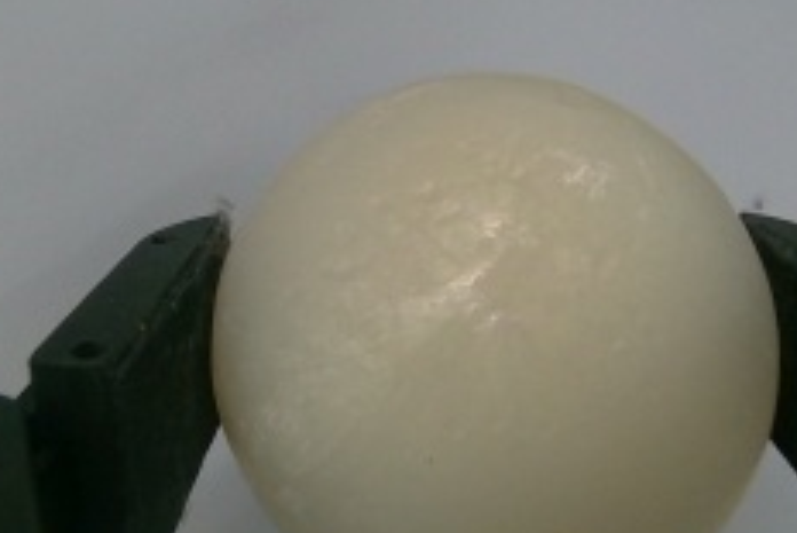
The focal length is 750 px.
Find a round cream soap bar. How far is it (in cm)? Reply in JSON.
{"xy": [496, 321], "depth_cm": 7.2}
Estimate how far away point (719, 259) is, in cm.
7.9
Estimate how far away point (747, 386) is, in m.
0.077
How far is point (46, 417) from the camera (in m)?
0.067
